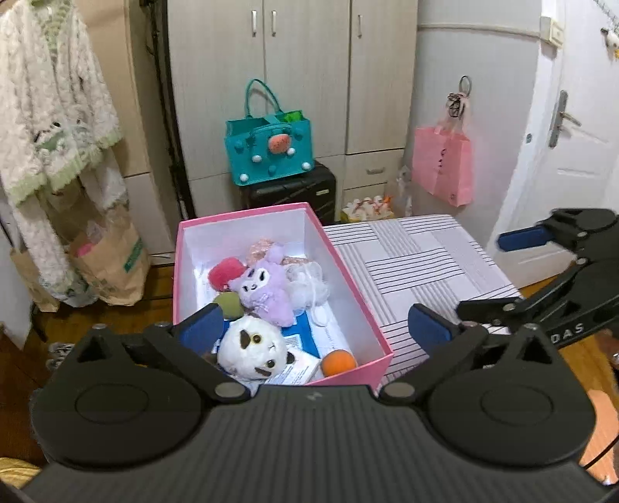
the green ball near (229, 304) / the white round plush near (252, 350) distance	12.2 cm
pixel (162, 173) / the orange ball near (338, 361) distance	121.7 cm
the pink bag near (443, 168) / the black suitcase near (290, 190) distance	60.8 cm
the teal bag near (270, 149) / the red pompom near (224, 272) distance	59.3 cm
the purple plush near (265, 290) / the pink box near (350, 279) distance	10.9 cm
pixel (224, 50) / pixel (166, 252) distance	98.4 cm
